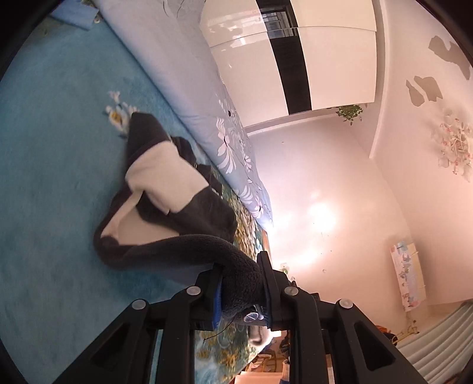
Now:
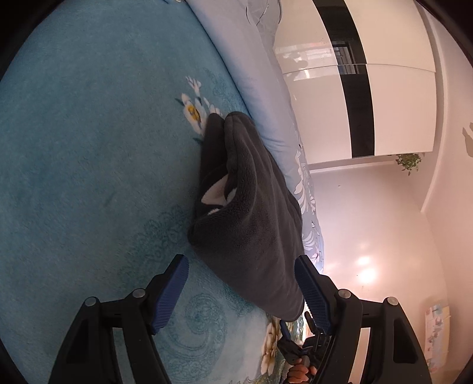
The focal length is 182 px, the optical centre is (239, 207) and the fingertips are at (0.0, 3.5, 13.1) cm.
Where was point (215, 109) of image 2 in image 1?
[133, 108]
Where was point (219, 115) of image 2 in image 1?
[136, 112]
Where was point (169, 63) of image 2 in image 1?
[94, 86]
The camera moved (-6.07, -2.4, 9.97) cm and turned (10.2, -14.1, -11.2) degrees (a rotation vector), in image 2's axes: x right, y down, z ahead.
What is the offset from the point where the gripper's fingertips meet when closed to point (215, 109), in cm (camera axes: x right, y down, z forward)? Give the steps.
Match in image 1: (133, 108)
Lens distortion: too large to triangulate
Estimated depth ≈ 24.2 cm
Right of the camera ≈ -3.6 cm
Down from the camera ≈ -14.6 cm
Offset = (right, down, depth) − fingertips = (-3.6, -14.6, 24.2) − (0.0, 3.5, 13.1) = (-3.6, -18.1, 11.1) cm
If I closed now, would that point be between the fingertips? no
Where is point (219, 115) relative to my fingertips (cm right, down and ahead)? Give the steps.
Match in image 1: (136, 112)
Lens distortion: too large to triangulate
Estimated depth ≈ 22.6 cm
Right of the camera ≈ -2.8 cm
Down from the camera ≈ -12.7 cm
Offset = (right, down, depth) − fingertips = (-2.8, -12.7, 22.6) − (0.0, 3.5, 13.1) = (-2.8, -16.2, 9.5) cm
If I closed now, would that point be between the fingertips? no
